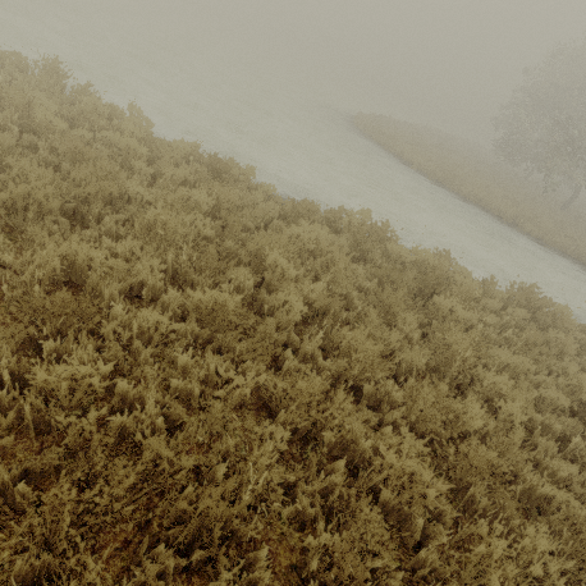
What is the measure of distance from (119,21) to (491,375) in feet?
91.7

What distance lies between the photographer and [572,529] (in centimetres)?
445

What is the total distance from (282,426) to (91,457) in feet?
5.17

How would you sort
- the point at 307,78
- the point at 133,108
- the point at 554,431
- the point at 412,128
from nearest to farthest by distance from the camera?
the point at 554,431
the point at 133,108
the point at 412,128
the point at 307,78

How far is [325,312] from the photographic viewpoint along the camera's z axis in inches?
250

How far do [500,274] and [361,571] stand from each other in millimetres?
10928

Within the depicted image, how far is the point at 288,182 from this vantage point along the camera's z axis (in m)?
11.3

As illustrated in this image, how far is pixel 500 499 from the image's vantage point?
4.39m

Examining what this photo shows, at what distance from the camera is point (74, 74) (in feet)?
38.7

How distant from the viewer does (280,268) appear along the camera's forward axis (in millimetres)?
5929

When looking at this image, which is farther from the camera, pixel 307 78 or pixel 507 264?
pixel 307 78

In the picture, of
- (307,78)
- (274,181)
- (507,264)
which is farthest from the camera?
(307,78)

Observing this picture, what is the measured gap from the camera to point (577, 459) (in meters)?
5.93

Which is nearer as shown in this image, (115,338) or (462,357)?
(115,338)

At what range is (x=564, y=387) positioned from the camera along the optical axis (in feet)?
23.0

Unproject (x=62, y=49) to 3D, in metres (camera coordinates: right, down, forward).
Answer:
(-8.24, -8.72, 13.82)

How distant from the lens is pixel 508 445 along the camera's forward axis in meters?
5.06

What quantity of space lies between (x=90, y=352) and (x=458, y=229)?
45.4 feet

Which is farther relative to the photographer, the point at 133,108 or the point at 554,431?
the point at 133,108

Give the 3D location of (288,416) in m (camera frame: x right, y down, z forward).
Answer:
(-0.04, 1.19, 4.17)

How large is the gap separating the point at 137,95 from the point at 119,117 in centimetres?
509
